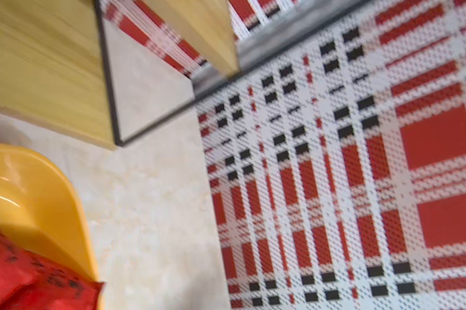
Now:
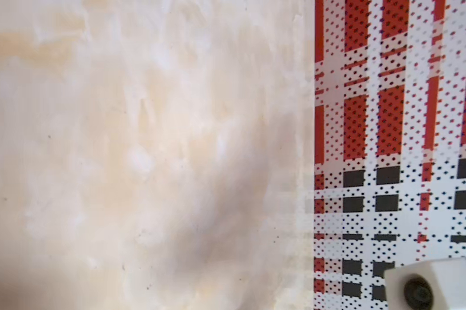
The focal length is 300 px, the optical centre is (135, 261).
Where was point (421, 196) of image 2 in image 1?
[289, 295]
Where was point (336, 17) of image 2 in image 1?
[229, 203]
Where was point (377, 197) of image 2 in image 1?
[268, 297]
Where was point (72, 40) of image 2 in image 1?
[106, 254]
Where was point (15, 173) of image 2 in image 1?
hidden
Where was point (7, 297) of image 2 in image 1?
out of view
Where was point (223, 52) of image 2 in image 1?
[162, 241]
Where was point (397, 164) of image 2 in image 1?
[273, 278]
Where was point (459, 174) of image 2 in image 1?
[303, 283]
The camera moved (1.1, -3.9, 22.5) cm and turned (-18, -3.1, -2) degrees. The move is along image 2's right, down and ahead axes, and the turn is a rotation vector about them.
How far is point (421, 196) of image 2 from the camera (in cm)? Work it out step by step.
In image 1: (289, 295)
Lens distortion: small
Corrected for the turn = (289, 295) rotated by (18, 3.1, 2) degrees = (312, 205)
Shift in x = 312 - 421 = -109 px
Pixels from centre = 312 - 135 = 177 px
Depth = (focal length * move right - pixels from centre * move ahead) / shift = (300 * 1.1 - 177 * 22.5) / (-109) = (330 - 3982.5) / (-109) = -3652.5 / (-109) = 33.5 cm
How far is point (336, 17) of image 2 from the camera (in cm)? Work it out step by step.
In image 1: (229, 203)
Lens distortion: small, but non-square pixels can throw off triangulation
Depth by eye ~ 34.5 cm
